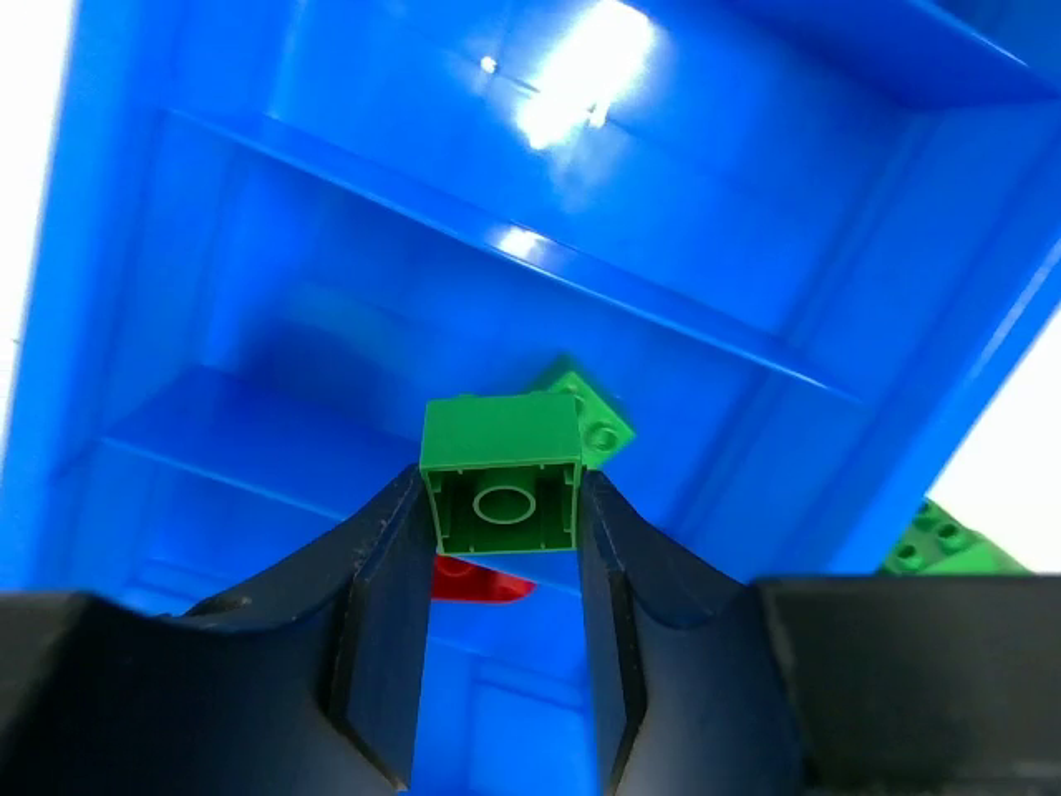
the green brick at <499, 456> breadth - 1.2 in
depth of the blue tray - 7.8 in
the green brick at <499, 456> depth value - 4.9 in
